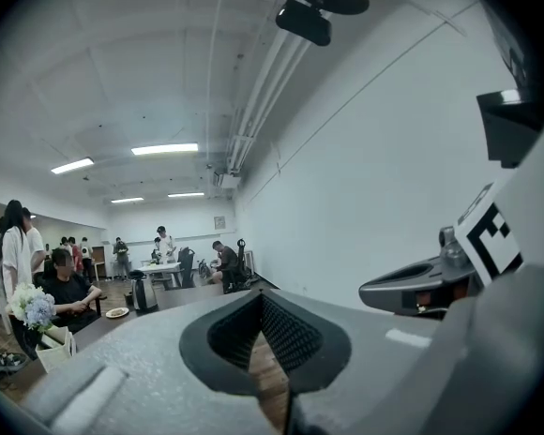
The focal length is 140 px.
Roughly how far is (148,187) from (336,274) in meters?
5.87

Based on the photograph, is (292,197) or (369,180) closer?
(369,180)

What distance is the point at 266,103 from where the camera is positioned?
59.07 inches

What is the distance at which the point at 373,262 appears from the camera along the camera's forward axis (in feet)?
3.29

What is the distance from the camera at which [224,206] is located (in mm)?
5580

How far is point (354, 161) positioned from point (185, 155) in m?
3.77

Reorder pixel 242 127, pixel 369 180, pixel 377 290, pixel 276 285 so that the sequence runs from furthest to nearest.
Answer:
pixel 276 285, pixel 242 127, pixel 369 180, pixel 377 290

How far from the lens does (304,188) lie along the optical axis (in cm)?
174.6

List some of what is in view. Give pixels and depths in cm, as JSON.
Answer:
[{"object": "kettle", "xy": [142, 293], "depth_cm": 58.3}]

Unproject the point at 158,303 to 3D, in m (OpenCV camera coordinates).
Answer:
(-0.780, 0.596, 0.714)

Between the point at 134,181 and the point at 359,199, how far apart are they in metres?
5.72

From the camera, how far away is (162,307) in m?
0.66

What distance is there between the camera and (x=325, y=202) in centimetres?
144.9

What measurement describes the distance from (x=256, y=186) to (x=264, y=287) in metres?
2.31

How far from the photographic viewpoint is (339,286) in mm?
1336

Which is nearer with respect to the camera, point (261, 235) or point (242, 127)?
point (242, 127)

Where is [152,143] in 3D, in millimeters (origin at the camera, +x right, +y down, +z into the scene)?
(-2717, -1734, 2435)

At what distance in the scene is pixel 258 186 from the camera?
10.414 feet
